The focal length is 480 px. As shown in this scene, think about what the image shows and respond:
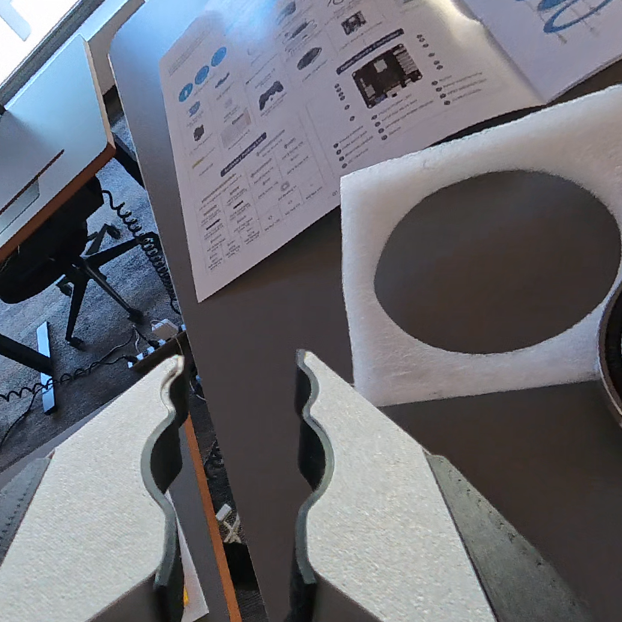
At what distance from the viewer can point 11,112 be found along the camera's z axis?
1.841 metres

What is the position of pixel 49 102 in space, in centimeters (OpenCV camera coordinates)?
(-88.9, -67.6, 167.8)

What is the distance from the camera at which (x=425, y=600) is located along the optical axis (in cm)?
6.4

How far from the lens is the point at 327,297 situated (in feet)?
0.876

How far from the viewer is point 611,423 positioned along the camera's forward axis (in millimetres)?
186

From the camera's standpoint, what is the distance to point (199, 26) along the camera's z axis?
453mm

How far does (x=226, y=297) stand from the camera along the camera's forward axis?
0.301 metres

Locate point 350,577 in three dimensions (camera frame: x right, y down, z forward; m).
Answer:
(0.006, 0.039, 0.066)

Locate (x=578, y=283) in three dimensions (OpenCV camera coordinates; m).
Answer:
(0.105, -0.007, 0.217)

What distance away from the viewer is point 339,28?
34.5cm

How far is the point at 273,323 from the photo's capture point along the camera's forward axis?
275 mm

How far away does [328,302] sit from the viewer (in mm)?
265
